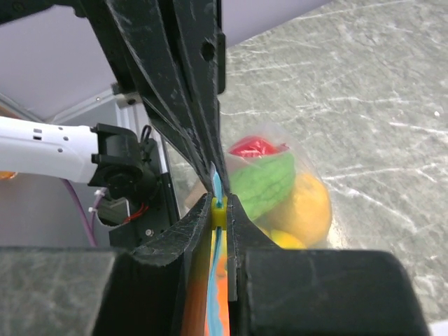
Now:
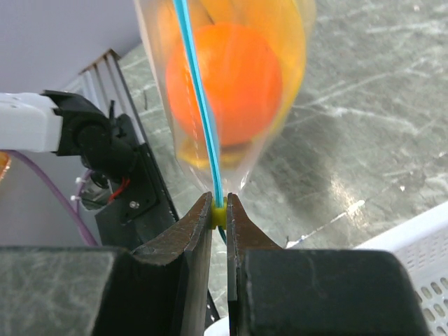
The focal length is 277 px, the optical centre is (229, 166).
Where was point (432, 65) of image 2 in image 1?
[440, 172]
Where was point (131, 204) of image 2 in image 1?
[147, 232]
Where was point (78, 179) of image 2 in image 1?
[97, 191]
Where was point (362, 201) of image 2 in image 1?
hidden
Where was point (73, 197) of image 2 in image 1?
[90, 209]
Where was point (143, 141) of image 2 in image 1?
[166, 170]
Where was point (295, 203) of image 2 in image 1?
hidden
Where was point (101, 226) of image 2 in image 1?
[113, 243]
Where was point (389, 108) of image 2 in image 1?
[396, 202]
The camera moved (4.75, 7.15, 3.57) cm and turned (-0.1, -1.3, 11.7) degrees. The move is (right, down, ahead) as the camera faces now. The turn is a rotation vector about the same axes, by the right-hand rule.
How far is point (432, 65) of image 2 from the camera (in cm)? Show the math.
Same point in image 1: (440, 172)
Lens distortion: small
With the camera's turn undone = (440, 172) rotated by (0.1, 1.3, -11.7) degrees = (447, 127)
Disparity in y = 127 − 65 = 62 px
Pixels from centre = 127 − 166 = -39 px
Depth = (focal length × move down − pixels from centre × move ahead) / disparity = (277 × 7.15 − (-39) × 3.57) / 62 = (1980.55 − (-139.23)) / 62 = 2119.78 / 62 = 34.2 cm
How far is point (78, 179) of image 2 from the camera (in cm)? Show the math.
Same point in image 1: (97, 191)
Lens distortion: small
With the camera's turn undone = (97, 191) rotated by (0.1, 1.3, -11.7) degrees = (112, 216)
Disparity in y = 216 − 179 = 37 px
Pixels from centre = 216 − 166 = 50 px
Depth = (focal length × move down − pixels from centre × move ahead) / disparity = (277 × 7.15 − 50 × 3.57) / 37 = (1980.55 − 178.5) / 37 = 1802.05 / 37 = 48.7 cm
